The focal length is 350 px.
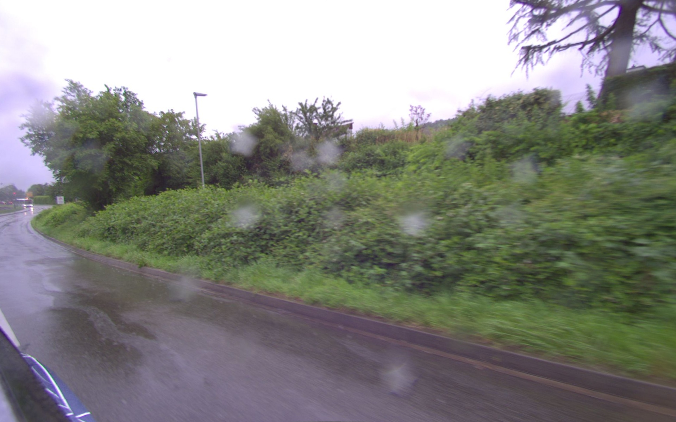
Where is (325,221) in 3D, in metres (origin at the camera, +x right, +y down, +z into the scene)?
(-0.15, 0.24, 7.09)

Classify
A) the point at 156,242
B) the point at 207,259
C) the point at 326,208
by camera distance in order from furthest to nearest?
the point at 156,242 → the point at 207,259 → the point at 326,208

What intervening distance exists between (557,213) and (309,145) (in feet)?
49.0

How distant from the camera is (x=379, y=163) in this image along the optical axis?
51.2 ft

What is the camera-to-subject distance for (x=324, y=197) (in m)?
8.02

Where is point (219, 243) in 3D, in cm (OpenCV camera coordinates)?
(-286, 82, 888)

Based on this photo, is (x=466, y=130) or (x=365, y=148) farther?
(x=365, y=148)

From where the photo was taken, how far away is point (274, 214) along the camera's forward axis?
8.39 metres

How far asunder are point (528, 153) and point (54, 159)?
26.0m

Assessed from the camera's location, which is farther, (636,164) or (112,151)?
(112,151)

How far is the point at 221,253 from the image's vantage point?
8869 mm

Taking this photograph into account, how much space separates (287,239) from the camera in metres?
7.77

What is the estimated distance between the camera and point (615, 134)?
10.4 meters

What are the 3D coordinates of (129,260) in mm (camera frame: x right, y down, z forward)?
(-6013, 1443, 10369)

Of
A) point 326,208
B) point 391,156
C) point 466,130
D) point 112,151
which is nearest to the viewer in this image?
point 326,208

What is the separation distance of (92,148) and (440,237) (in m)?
23.6

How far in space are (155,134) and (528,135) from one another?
23.1m

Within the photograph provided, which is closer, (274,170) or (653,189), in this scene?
(653,189)

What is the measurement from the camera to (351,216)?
23.7 feet

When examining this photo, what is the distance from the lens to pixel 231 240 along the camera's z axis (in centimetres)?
842

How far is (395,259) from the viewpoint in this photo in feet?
18.7

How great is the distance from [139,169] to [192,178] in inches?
137

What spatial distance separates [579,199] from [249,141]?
1600cm
